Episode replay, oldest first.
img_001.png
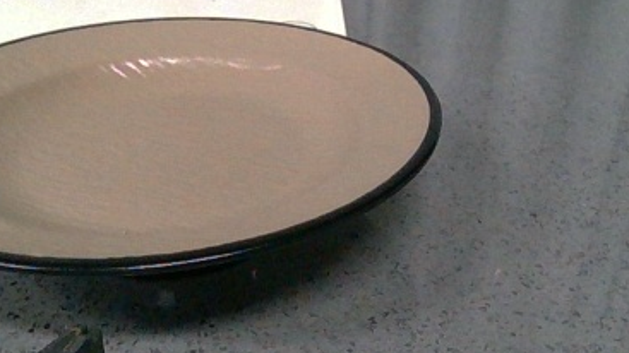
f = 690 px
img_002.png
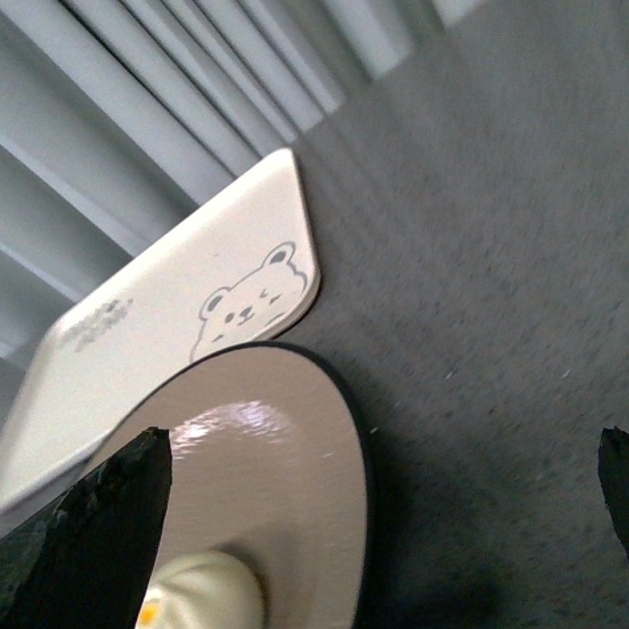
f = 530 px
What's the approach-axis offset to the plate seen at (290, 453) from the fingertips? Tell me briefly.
Estimated 106 mm.
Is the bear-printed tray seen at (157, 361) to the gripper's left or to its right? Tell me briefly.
My answer: left.
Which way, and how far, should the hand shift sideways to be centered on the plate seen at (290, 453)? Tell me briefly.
About 26 mm to the left.
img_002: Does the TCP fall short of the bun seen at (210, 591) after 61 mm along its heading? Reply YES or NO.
NO
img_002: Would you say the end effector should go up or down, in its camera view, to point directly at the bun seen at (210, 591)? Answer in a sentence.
The gripper should go down.
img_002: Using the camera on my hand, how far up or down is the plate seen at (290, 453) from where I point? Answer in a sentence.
Go 104 mm down.
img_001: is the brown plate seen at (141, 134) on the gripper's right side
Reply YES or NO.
NO
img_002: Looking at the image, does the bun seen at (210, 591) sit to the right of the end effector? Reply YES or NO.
NO
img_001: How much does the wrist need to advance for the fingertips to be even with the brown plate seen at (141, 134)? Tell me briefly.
Around 214 mm to go.
